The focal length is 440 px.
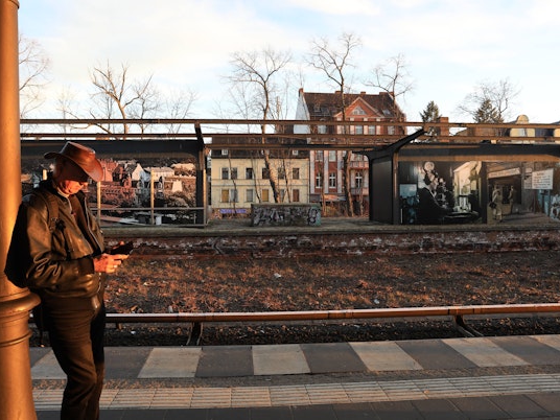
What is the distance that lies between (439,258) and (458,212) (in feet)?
12.8

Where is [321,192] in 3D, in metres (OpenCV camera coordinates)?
(5.24, -2.19, 56.08)

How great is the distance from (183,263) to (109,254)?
1019 centimetres

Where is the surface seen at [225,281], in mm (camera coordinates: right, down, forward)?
(-1269, 1655, 10200)

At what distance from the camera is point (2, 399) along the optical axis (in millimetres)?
2217

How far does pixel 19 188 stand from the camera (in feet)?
7.60

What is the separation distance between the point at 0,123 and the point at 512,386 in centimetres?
431

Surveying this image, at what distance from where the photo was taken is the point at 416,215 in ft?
52.9

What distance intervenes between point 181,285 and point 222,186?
145 feet

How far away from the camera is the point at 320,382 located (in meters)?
4.06

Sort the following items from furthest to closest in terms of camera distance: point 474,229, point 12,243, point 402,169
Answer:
point 402,169 → point 474,229 → point 12,243

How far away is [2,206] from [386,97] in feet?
207

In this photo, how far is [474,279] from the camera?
33.2 feet

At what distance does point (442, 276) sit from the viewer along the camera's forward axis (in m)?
10.5

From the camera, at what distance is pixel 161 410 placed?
345 cm

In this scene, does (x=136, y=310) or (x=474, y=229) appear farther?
(x=474, y=229)

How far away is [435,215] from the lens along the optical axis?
16154mm

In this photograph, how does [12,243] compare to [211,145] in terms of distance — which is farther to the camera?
[211,145]

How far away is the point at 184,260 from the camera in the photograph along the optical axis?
12775 millimetres

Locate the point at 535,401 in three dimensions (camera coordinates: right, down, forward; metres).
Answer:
(2.03, 1.52, 3.51)

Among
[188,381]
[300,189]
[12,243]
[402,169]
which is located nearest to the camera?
[12,243]

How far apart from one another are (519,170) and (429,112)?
5482 cm
